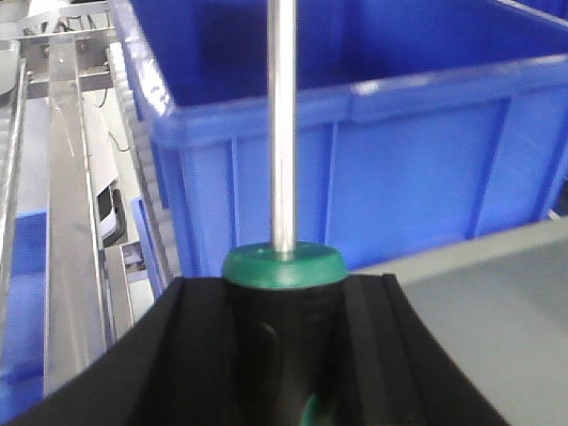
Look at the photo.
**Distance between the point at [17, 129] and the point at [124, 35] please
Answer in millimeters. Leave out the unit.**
359

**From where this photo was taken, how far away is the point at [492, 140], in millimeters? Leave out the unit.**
389

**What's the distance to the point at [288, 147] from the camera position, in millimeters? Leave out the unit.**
120

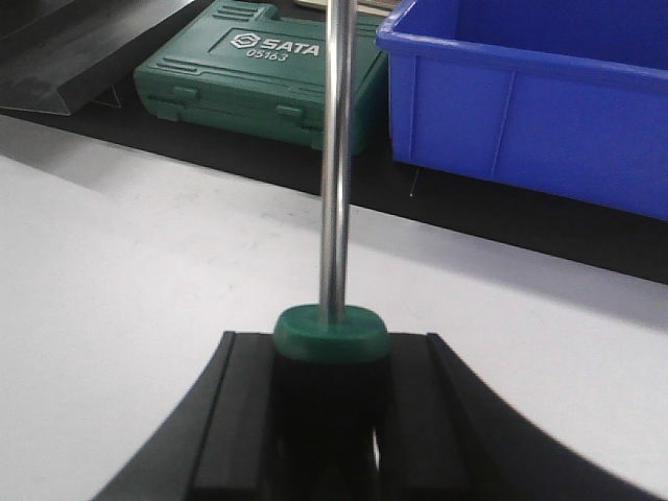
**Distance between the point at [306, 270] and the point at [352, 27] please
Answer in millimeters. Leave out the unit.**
498

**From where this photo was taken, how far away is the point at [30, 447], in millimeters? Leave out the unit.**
469

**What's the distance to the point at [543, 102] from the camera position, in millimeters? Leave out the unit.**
527

